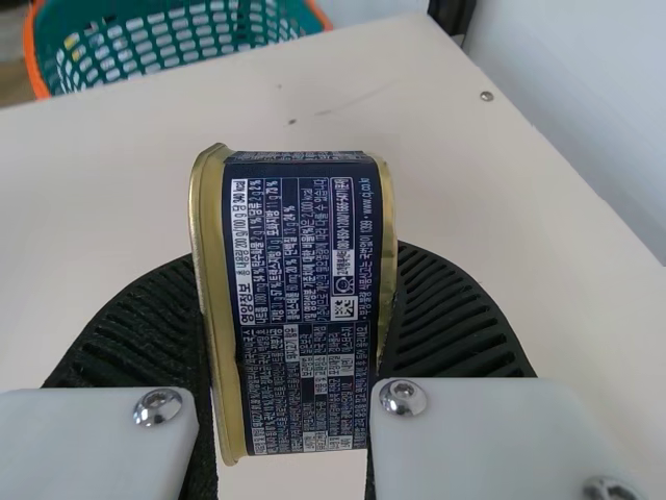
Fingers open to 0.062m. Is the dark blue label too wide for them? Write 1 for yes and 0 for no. 0
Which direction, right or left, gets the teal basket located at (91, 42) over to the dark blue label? Right
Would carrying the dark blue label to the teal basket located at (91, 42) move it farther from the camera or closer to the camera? Farther
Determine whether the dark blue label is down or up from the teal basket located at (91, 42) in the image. Down
